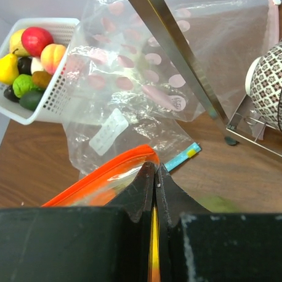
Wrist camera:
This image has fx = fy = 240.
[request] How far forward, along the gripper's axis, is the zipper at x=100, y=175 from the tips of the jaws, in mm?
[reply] Close to 6 mm.
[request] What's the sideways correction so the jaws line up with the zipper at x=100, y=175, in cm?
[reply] That's 4 cm left.
